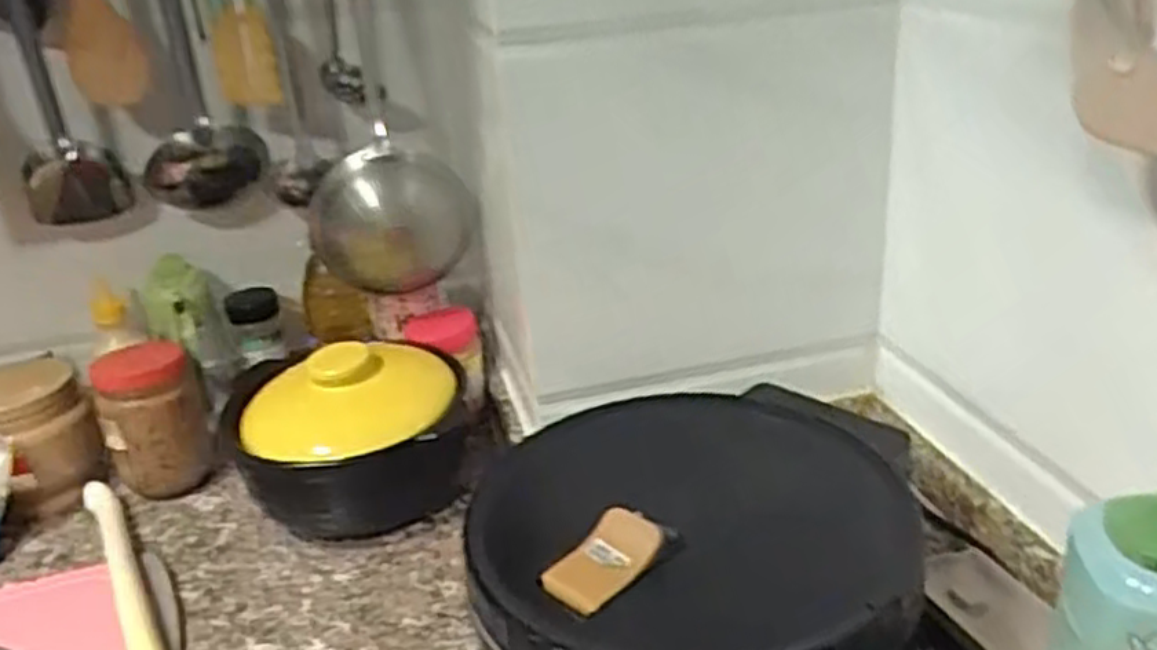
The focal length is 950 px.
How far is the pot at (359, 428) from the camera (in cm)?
85.8
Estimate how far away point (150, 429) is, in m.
0.851
